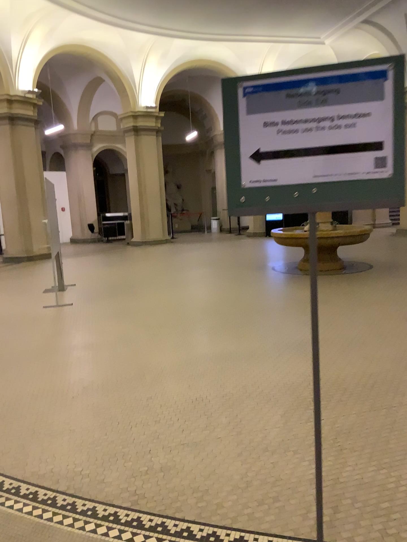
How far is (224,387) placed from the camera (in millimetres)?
3551

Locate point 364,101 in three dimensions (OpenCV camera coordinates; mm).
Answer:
(446, -450, 1242)

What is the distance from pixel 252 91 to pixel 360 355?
3297 mm

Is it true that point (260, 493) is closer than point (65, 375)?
Yes

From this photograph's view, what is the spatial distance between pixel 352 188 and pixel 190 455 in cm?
195

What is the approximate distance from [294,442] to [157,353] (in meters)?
2.02

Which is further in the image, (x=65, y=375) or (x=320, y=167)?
(x=65, y=375)

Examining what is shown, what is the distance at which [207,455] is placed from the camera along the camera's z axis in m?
2.62

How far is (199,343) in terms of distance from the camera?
4.69 m

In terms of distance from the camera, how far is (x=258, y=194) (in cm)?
133

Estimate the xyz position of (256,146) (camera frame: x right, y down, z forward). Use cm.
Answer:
(16, -35, 133)

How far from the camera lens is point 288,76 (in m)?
1.28

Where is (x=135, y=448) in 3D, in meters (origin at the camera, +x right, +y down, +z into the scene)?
(-0.40, 1.11, 2.73)

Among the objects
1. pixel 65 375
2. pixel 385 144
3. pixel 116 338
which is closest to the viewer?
pixel 385 144

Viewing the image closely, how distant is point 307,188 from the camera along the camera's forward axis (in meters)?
1.31

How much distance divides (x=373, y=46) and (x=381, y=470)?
81.0 inches

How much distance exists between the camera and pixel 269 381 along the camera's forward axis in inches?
143

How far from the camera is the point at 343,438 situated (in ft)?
8.87

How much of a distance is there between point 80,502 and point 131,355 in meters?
2.18

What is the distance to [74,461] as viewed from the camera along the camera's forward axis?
103 inches

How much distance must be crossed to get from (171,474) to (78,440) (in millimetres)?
736

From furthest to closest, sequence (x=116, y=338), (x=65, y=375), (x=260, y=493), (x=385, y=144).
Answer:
(x=116, y=338)
(x=65, y=375)
(x=260, y=493)
(x=385, y=144)

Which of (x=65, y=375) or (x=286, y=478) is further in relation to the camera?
(x=65, y=375)
